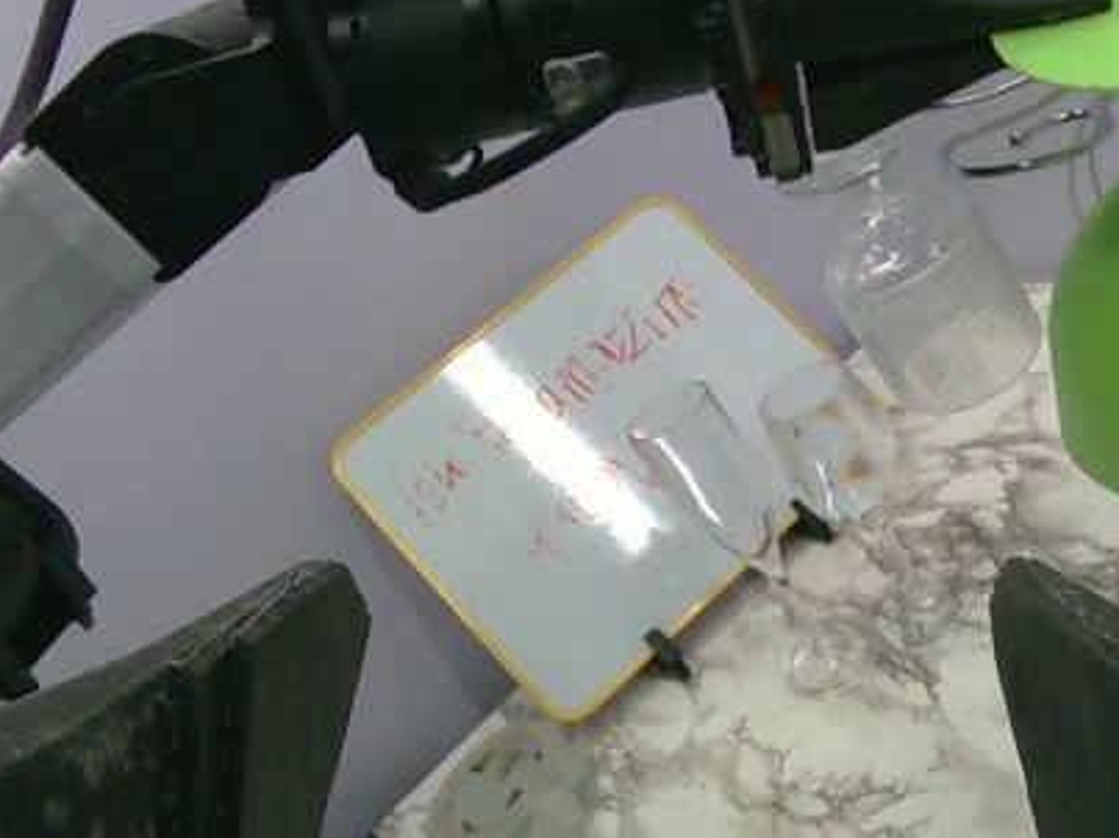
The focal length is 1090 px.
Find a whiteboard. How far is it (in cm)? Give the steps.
Position in the image: (498, 473)
Edges: (443, 598), (776, 297)
Size in the image = √((776 - 443)² + (598 - 297)²) = 449 px
Physical size ≈ 35.0 cm
Depth = focal length · physical size / size in the image = 1090 · 35.0 / 449 = 85.0 cm
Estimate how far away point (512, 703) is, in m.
0.88
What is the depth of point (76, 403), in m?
0.75
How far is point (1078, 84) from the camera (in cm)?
25.0
